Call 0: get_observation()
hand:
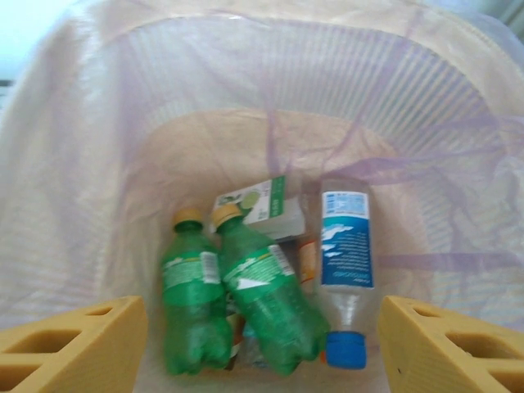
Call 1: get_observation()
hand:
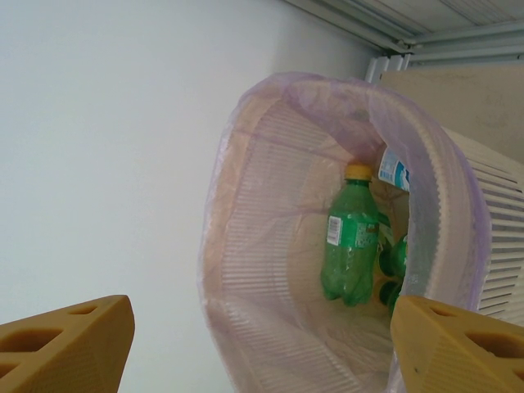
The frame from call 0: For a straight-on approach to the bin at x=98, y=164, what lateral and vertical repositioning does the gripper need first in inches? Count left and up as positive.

3.9, 0.1

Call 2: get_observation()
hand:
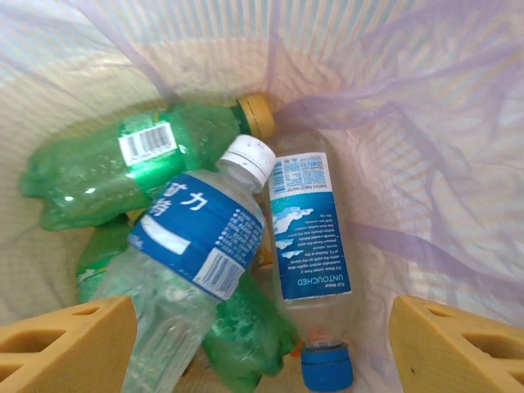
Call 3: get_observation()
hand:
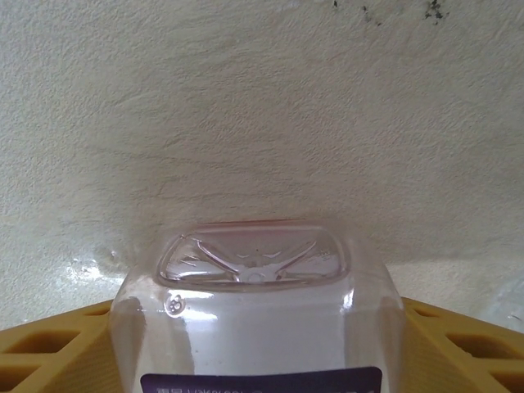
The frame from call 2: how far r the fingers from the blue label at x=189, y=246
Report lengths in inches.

2.4

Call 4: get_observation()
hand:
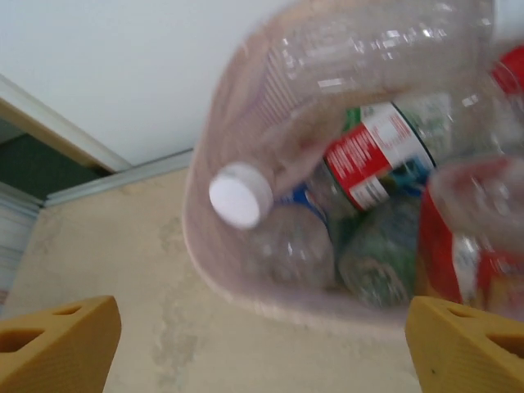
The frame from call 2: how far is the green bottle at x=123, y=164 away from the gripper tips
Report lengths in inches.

5.2

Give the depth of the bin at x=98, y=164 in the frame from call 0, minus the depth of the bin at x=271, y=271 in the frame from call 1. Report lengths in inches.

-7.3

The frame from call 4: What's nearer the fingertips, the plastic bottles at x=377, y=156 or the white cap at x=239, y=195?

white cap

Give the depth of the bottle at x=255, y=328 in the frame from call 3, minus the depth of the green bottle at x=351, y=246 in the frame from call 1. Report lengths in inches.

-11.3

